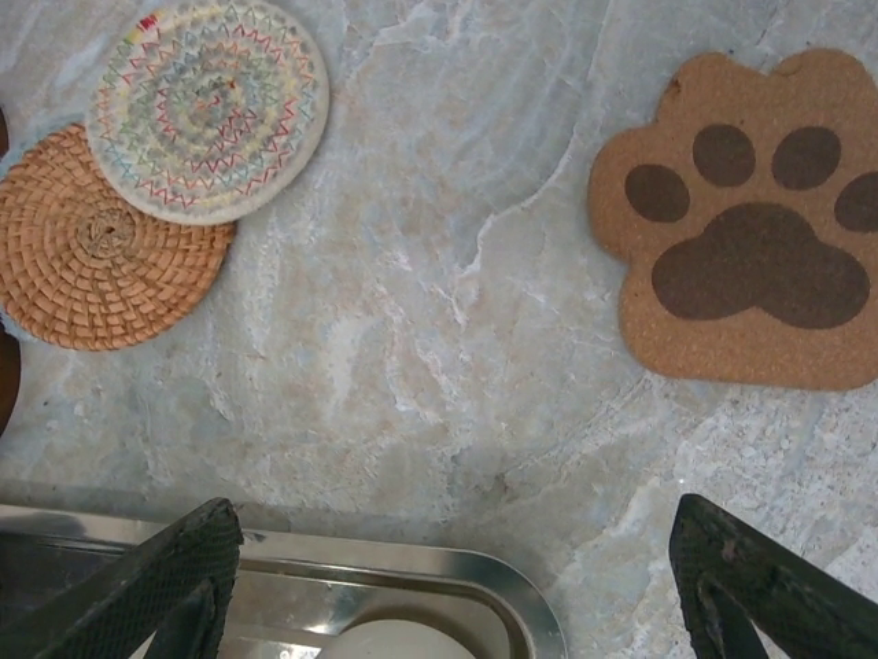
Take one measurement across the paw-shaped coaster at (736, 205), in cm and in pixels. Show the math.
True span: about 11.6 cm
Opposite edges: (733, 62), (733, 380)
Span in the image = 380 - 62 = 318 px
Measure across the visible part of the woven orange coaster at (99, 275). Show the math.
True span: about 6.7 cm
Opposite edges: (38, 337), (126, 202)
Span in the image = sqrt((126 - 38)^2 + (337 - 202)^2) = 161 px
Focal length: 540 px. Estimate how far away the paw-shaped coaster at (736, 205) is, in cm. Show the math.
Depth = focal length * true span / span in the image = 540 * 11.6 / 318 = 19.7 cm
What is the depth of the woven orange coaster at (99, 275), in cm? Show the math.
Depth = focal length * true span / span in the image = 540 * 6.7 / 161 = 22.5 cm
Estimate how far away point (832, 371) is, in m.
0.177
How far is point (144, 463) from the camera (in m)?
0.235
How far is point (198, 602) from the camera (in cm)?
8.2
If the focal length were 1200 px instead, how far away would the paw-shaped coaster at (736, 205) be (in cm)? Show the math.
Depth = focal length * true span / span in the image = 1200 * 11.6 / 318 = 43.8 cm
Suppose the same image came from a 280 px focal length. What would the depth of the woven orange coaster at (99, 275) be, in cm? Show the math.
Depth = focal length * true span / span in the image = 280 * 6.7 / 161 = 11.7 cm
